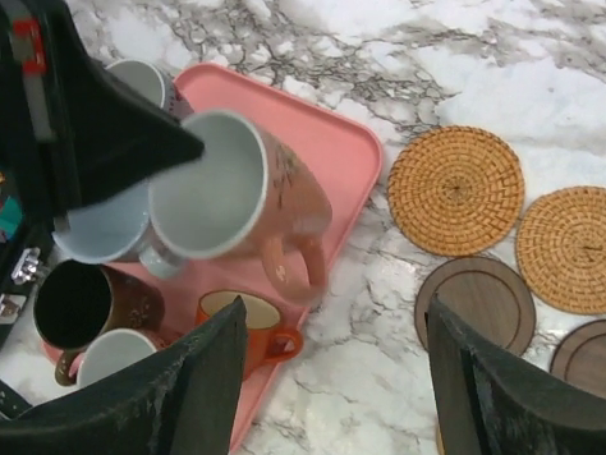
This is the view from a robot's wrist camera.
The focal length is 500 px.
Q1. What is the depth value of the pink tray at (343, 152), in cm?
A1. In this image, the depth of the pink tray at (343, 152) is roughly 42.8 centimetres.

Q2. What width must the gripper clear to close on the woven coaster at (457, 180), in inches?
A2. The woven coaster at (457, 180) measures 4.2 inches across.

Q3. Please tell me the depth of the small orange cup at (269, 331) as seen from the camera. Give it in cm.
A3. In this image, the depth of the small orange cup at (269, 331) is roughly 36.8 centimetres.

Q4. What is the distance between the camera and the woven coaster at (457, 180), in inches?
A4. The range from the camera to the woven coaster at (457, 180) is 15.8 inches.

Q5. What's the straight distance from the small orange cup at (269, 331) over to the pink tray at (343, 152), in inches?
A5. The 3D distance between the small orange cup at (269, 331) and the pink tray at (343, 152) comes to 6.4 inches.

